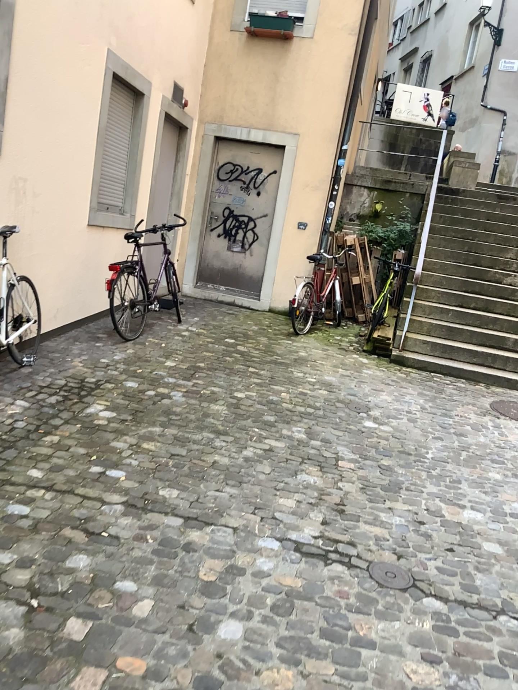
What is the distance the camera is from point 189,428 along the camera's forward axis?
3.75m

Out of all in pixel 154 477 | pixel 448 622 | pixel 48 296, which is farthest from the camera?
pixel 48 296

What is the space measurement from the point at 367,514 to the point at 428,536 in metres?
0.31

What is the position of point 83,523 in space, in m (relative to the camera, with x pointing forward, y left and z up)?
(2.56, 0.78, -0.83)

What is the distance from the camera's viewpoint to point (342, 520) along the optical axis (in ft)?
9.37

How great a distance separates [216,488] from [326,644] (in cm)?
112

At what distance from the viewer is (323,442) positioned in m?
3.83

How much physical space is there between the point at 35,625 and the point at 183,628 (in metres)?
0.51

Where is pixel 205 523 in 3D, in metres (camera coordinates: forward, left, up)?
(2.67, 0.25, -0.86)

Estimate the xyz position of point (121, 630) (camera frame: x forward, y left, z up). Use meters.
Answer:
(1.99, 0.47, -1.01)

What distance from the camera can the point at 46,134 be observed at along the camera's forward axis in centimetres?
434

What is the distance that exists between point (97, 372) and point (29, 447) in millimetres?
1366

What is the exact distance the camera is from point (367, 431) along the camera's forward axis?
4117mm

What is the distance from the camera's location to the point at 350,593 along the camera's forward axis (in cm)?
232

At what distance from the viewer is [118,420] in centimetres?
370

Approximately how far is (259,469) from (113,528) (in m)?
1.00

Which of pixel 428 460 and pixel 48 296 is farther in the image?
pixel 48 296

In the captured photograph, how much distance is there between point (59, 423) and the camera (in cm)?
353

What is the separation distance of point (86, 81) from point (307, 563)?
4.20 m

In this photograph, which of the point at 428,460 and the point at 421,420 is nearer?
the point at 428,460

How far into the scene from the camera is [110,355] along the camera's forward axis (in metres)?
4.93

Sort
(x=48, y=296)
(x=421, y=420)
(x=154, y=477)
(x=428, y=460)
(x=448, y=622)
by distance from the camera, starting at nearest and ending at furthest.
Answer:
(x=448, y=622) → (x=154, y=477) → (x=428, y=460) → (x=421, y=420) → (x=48, y=296)
